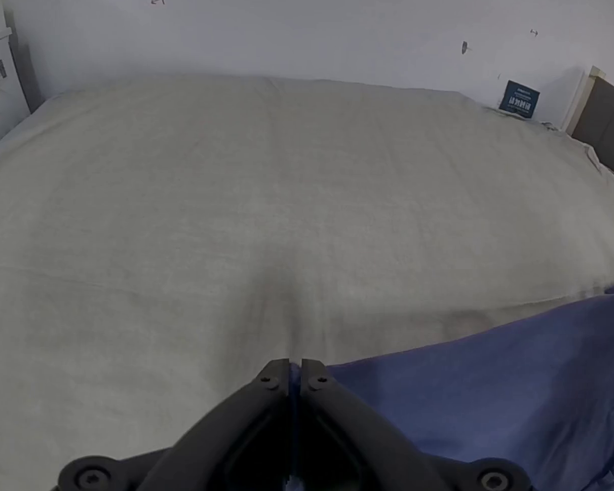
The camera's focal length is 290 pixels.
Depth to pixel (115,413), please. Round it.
19 cm.
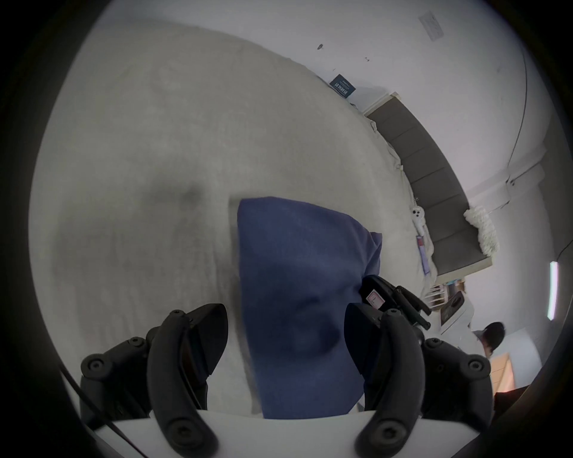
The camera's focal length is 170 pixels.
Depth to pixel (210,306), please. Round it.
9 cm.
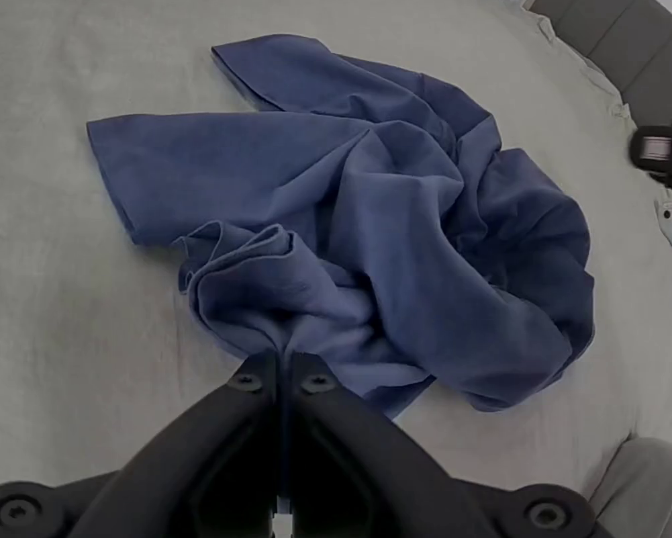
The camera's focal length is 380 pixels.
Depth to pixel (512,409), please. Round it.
25 cm.
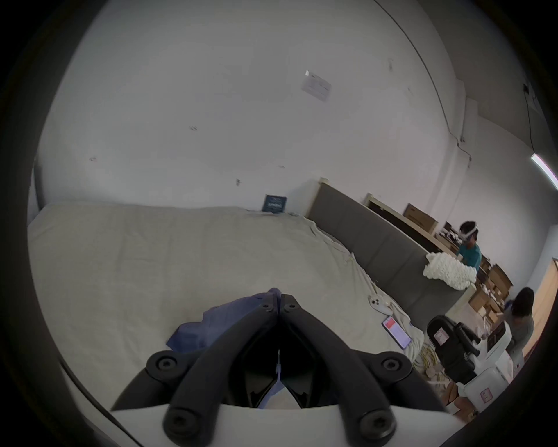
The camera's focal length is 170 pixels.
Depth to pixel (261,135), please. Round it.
92 cm.
